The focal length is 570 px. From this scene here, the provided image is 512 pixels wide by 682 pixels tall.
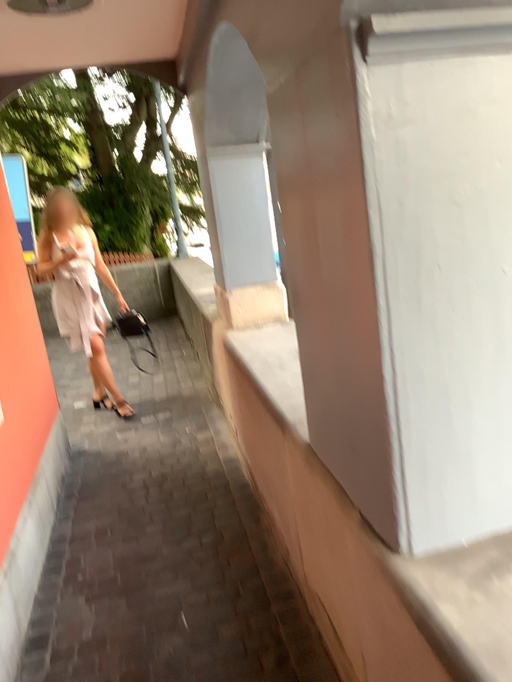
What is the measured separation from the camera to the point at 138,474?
315 centimetres

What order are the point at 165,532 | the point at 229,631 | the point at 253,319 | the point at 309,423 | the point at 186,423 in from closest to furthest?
the point at 309,423, the point at 229,631, the point at 165,532, the point at 253,319, the point at 186,423

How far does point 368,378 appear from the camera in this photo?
3.56 feet

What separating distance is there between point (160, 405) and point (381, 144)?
3523mm

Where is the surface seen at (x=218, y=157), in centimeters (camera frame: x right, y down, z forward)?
(-20, -94, 295)

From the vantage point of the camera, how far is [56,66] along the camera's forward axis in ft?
9.28

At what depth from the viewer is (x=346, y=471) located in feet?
4.32

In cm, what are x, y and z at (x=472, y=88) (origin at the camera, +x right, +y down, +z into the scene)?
(35, -41, 92)

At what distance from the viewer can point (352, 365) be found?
1.15 m

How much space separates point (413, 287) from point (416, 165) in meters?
0.20

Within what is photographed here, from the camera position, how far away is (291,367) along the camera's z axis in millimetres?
2221

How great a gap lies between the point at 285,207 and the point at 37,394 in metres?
1.93

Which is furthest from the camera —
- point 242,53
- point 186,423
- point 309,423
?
point 186,423

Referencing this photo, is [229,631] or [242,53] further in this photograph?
[242,53]

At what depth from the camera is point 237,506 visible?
2699 millimetres

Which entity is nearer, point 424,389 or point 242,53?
point 424,389

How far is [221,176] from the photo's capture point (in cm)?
299

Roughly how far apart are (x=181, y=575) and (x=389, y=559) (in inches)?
54.4

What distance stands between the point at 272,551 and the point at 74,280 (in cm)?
241

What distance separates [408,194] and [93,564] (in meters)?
2.11

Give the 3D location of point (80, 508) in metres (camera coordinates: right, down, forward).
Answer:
(-0.89, 0.86, 2.86)

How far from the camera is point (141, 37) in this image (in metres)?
2.69

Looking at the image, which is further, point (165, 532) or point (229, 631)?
point (165, 532)
